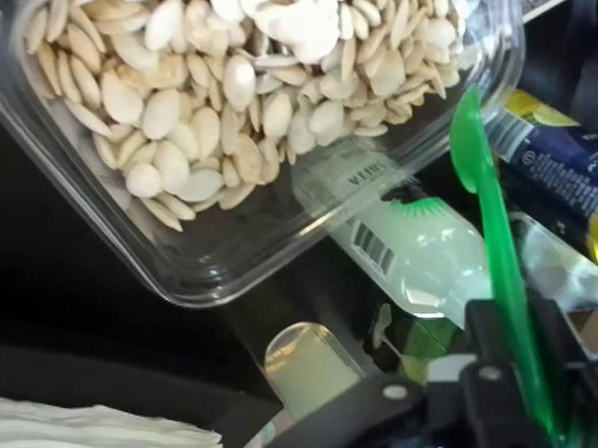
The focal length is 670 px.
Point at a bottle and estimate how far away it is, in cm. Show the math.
Pixel: (409, 239)
Edges: (360, 266), (425, 194)
Apparent size = √((425 - 360)² + (266 - 194)²) = 97 px
Real size ≈ 4.2 cm
Distance = focal length × real size / apparent size = 670 × 4.2 / 97 = 29.0 cm
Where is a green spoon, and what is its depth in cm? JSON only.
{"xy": [506, 299], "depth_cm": 16.4}
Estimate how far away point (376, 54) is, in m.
0.259
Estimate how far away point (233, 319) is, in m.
0.376
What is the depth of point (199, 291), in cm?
25.7
